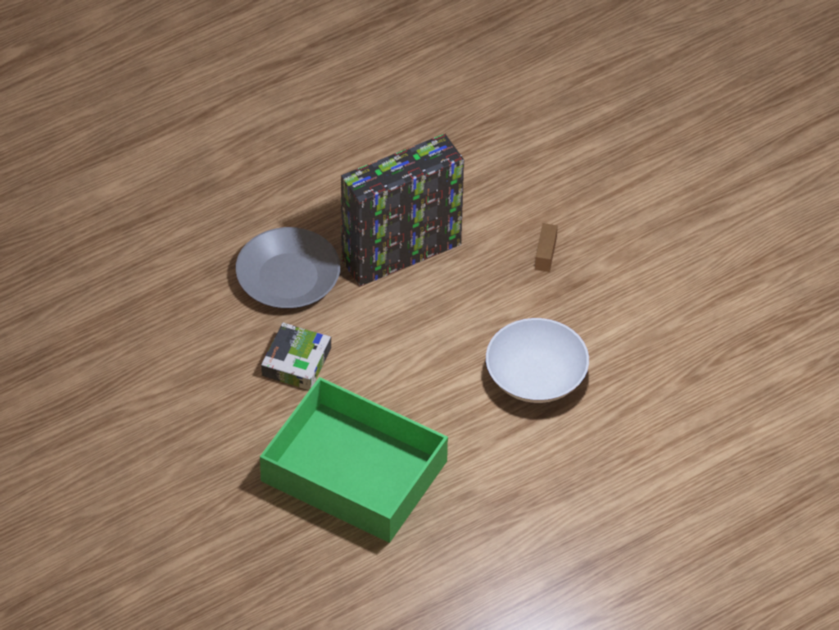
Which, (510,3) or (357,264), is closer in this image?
(357,264)

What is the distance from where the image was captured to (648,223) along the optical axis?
510.7 cm

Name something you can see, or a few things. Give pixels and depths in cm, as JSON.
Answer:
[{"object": "box", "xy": [296, 356], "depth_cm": 490.3}, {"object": "bowl", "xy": [537, 359], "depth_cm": 493.5}]

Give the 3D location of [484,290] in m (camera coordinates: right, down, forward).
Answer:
(0.098, -0.036, 5.021)

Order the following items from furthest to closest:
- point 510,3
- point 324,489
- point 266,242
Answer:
point 510,3
point 266,242
point 324,489

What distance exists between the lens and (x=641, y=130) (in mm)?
5225

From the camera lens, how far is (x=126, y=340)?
16.251ft

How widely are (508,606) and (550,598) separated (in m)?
0.060

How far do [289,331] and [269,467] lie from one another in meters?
0.261

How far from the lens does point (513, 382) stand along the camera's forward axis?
16.098 ft

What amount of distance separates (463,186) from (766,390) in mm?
542

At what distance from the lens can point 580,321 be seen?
4986 mm

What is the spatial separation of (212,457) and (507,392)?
438 millimetres

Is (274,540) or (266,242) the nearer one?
(274,540)

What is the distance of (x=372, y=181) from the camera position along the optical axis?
4892 millimetres

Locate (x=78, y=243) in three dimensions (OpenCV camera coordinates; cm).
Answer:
(-51.8, -10.9, 507.0)

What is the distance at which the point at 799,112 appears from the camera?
5.253 metres

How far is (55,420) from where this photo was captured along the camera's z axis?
15.945ft
